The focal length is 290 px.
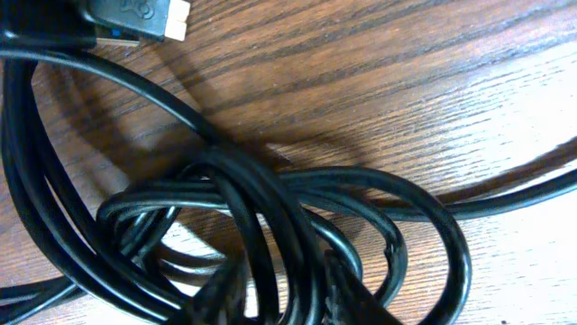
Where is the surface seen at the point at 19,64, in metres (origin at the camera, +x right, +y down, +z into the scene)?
(-0.083, -0.030, 0.090)

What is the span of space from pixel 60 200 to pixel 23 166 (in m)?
0.016

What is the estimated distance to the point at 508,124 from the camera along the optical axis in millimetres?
90

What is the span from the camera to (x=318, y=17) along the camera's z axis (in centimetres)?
8.7

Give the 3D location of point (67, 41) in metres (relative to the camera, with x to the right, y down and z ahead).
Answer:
(-0.061, -0.033, 0.081)

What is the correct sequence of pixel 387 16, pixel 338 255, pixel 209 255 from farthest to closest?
1. pixel 209 255
2. pixel 338 255
3. pixel 387 16

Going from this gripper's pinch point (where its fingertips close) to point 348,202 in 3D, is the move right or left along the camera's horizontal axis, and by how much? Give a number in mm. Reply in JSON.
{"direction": "right", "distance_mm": 21}

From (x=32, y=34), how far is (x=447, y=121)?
120 millimetres

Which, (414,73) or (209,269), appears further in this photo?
(209,269)

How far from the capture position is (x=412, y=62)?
8.8cm

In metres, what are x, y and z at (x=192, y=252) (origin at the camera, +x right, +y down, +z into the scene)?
(-0.041, 0.040, 0.128)

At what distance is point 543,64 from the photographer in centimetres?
8.3

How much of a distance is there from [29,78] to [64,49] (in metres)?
0.023

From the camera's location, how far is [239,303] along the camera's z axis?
83 mm

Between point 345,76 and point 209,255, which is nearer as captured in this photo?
point 345,76

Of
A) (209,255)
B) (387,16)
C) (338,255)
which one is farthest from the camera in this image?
(209,255)

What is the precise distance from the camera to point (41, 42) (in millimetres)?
77

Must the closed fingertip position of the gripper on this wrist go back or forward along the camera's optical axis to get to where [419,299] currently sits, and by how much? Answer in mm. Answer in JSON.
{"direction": "forward", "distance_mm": 26}

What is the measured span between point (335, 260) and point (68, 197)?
9.4cm

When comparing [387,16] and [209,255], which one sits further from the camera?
[209,255]

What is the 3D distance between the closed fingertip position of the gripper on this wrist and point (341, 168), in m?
0.037

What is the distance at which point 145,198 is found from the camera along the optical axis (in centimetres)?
9.8

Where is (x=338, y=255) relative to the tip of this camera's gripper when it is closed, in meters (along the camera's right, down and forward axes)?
(0.019, -0.001, 0.010)

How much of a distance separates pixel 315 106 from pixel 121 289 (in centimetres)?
9.6

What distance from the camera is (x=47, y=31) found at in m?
0.077

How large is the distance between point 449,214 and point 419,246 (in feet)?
0.088

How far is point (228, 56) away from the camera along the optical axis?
3.73 inches
